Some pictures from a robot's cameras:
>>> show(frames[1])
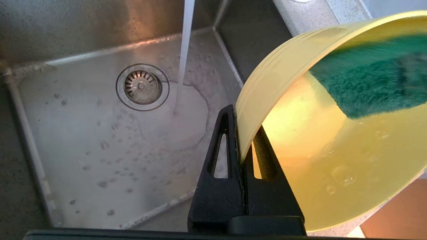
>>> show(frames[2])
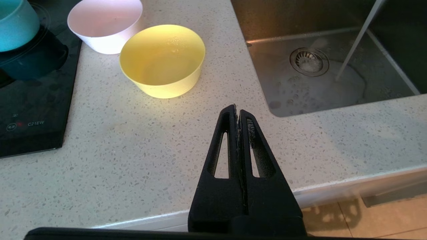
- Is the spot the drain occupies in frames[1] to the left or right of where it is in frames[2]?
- left
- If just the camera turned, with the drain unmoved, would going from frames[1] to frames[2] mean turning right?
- no
